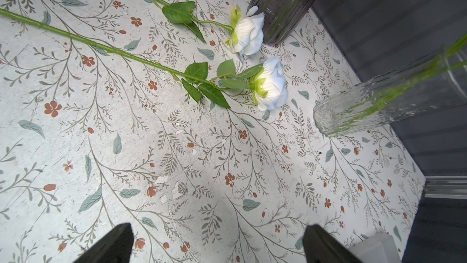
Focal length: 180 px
If pixels are streamed from the bottom row upward, does the inner loose rose seen at (248, 34) arrive before the outer loose rose seen at (270, 83)?
Answer:
no
Once the picture is rotated 180 degrees, which would have the smaller top-origin y pixel value, the inner loose rose seen at (248, 34) or the outer loose rose seen at (270, 83)?
Answer:
the outer loose rose
